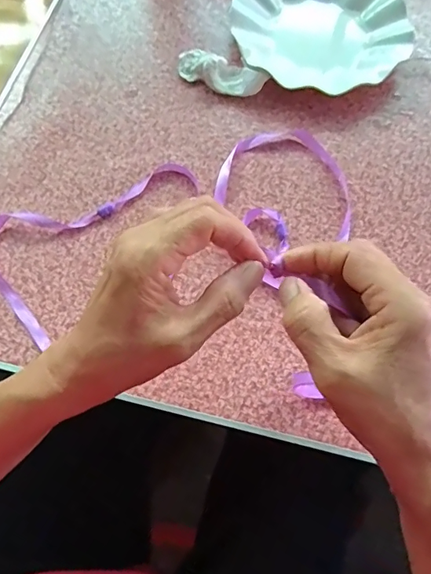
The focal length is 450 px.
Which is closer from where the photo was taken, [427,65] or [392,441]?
[392,441]

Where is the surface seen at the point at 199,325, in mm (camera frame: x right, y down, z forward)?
(-9, 20, 233)

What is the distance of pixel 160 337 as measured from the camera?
0.228 m

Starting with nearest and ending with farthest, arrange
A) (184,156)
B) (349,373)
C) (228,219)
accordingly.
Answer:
(349,373), (228,219), (184,156)

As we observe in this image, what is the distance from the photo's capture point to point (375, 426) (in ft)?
0.707

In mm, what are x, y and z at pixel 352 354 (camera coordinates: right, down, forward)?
(67, 33, 217)

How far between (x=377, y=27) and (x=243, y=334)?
0.359m

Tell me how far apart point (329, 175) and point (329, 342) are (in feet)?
0.808

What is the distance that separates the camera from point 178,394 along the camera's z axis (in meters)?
0.350

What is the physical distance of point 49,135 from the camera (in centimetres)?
43.7

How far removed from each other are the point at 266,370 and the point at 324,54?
0.335 m

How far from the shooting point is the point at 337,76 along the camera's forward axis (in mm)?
445

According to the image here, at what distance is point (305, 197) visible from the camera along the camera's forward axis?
0.412m

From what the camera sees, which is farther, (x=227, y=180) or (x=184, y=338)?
(x=227, y=180)

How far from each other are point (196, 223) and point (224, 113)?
257 mm

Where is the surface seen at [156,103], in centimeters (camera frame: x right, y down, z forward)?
(-5.9, -18.5, 45.1)

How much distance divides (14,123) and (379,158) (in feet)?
1.168

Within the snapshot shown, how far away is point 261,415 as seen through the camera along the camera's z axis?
1.123ft

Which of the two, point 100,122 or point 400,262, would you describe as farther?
point 100,122

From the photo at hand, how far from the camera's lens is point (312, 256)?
0.244 m

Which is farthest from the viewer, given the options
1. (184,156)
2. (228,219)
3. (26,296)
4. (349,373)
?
(184,156)

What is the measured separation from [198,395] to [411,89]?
14.82 inches

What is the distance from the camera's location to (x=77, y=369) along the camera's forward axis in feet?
0.792
